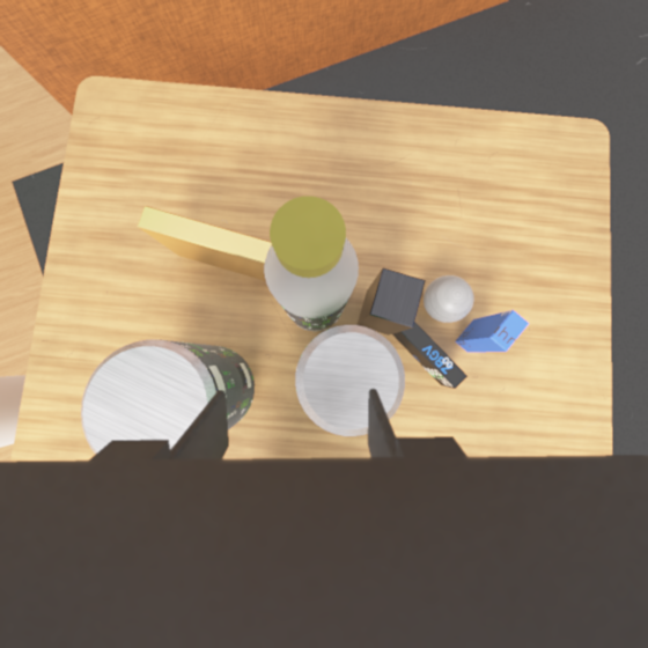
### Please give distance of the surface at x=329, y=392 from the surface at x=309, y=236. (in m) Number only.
0.071

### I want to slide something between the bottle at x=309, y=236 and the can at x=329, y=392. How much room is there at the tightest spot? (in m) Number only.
0.010

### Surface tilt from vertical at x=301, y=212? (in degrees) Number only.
90

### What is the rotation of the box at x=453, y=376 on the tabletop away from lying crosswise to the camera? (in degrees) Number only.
47

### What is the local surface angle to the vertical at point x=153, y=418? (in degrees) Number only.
90

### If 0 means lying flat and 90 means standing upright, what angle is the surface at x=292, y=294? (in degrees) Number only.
69

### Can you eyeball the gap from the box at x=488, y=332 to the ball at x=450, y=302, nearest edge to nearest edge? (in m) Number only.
0.013

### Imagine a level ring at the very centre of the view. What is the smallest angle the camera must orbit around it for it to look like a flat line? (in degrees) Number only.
84

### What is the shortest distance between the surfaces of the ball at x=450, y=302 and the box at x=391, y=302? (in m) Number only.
0.018

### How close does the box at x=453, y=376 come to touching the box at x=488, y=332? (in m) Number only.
0.022

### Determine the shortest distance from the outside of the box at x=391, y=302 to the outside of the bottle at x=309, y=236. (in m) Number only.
0.016

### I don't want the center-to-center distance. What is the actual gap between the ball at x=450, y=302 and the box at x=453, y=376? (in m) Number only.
0.017

